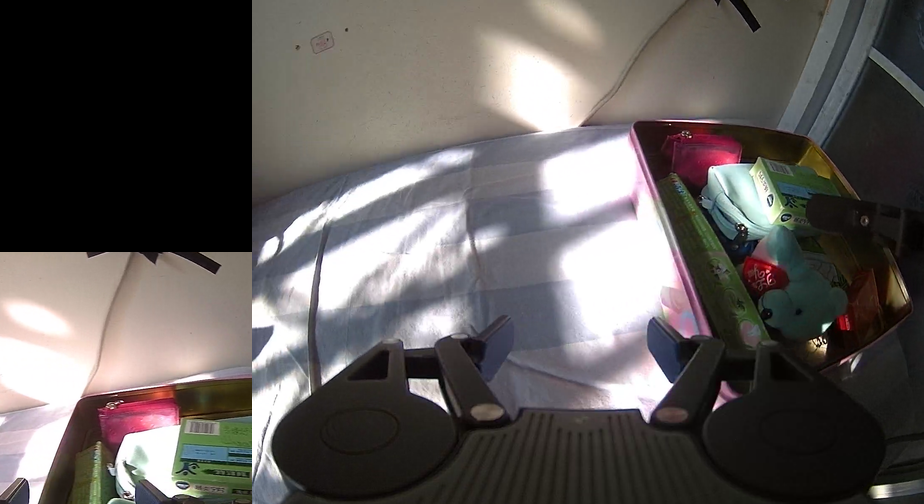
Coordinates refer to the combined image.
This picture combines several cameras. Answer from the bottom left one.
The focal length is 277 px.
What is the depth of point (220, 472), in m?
0.22
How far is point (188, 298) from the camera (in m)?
0.38
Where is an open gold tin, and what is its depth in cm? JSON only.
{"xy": [248, 393], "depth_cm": 32.7}
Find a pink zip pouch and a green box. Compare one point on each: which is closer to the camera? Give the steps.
Pink zip pouch: at (139, 420), depth ≈ 33.2 cm
Green box: at (236, 457), depth ≈ 22.6 cm
Comparison: 22.6 < 33.2
Answer: green box
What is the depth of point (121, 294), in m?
0.39
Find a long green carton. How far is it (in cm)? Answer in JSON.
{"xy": [89, 490], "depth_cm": 29.3}
